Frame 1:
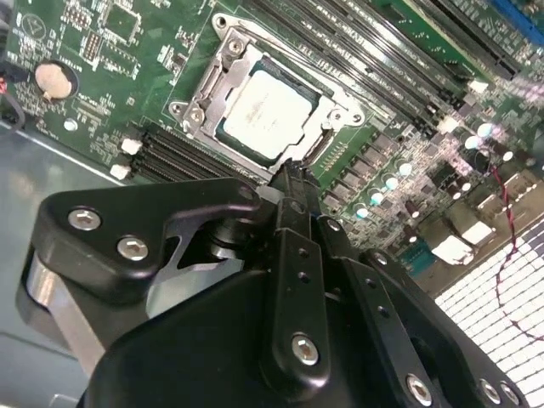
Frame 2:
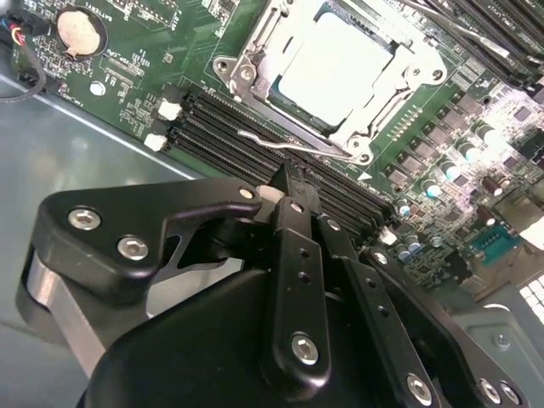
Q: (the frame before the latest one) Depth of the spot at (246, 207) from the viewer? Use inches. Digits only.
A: 4.1
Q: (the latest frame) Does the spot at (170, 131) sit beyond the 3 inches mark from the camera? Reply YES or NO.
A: YES
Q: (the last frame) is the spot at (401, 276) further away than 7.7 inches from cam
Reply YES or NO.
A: NO
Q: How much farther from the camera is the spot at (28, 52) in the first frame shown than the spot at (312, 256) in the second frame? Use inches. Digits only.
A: 3.8
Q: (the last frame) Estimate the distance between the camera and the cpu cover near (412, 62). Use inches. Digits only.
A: 6.4
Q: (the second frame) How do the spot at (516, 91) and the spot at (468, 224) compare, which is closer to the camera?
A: spot at (516, 91)
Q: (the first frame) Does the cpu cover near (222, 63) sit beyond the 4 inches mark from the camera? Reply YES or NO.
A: YES
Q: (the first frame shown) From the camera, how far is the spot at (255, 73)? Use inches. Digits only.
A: 7.2
